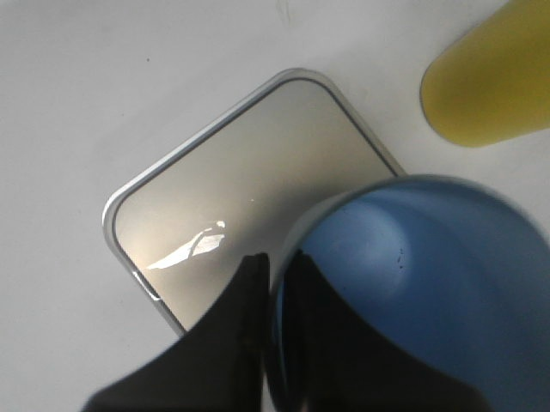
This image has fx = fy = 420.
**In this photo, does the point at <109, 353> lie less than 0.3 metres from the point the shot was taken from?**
Yes

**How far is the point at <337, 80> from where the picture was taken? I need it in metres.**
Roughly 0.254 metres from the viewpoint.

